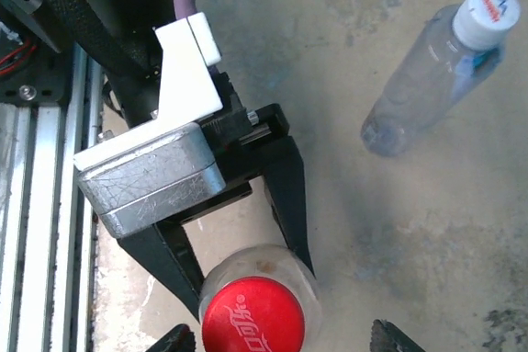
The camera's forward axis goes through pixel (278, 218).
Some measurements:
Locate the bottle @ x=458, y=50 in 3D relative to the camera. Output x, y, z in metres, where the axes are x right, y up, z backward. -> (0.115, 0.107, -0.226)
